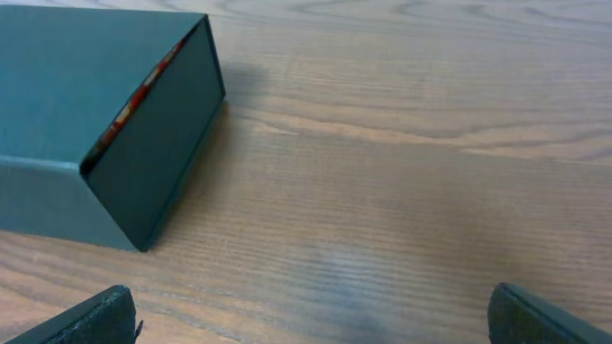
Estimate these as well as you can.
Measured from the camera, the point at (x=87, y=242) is 0.245 metres away.
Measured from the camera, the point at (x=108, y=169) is 0.202 metres away.
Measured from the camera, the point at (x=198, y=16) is 0.290 metres away.
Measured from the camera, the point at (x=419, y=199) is 0.271 metres away.
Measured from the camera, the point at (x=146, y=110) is 0.231 metres away.
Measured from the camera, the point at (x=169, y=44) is 0.259 metres away.
